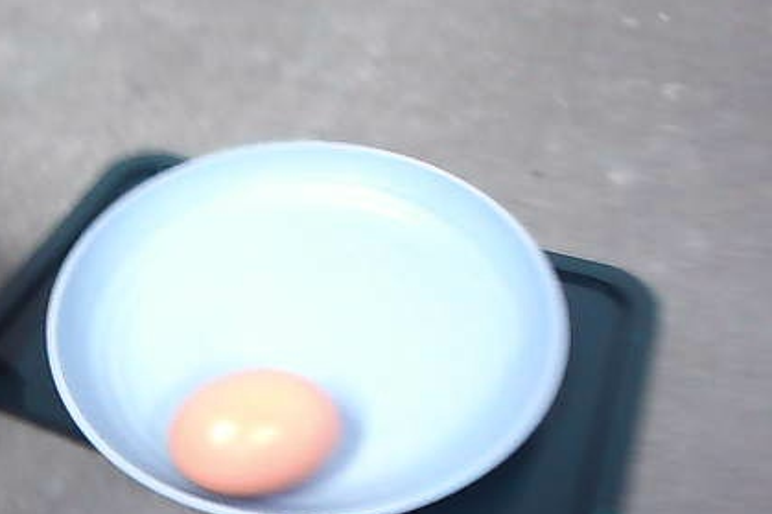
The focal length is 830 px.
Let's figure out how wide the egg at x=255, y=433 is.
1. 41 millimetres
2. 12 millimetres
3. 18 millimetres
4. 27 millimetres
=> 1
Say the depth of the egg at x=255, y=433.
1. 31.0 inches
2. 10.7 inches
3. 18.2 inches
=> 2
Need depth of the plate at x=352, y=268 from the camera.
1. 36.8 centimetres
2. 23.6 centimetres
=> 1
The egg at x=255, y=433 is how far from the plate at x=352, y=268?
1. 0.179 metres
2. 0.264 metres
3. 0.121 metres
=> 3
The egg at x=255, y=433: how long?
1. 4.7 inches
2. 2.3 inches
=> 2
